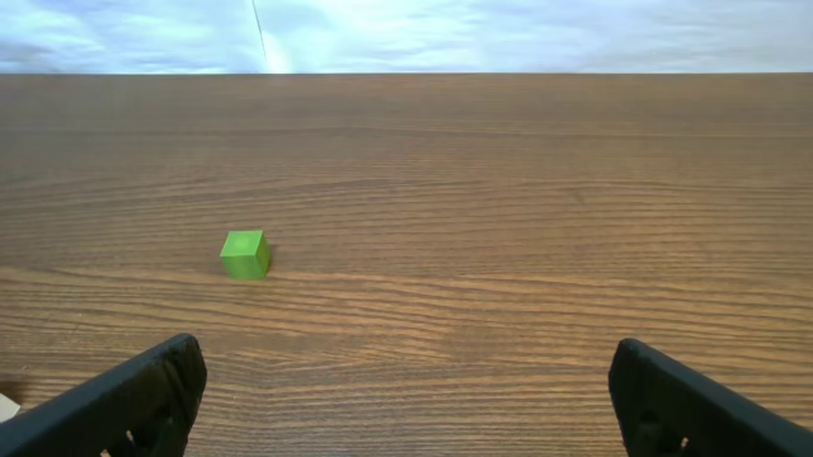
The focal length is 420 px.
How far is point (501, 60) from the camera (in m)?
0.588
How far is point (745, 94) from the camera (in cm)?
53.5
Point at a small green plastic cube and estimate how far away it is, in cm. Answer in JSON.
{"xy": [247, 253], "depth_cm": 30.9}
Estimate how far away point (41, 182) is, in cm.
41.8
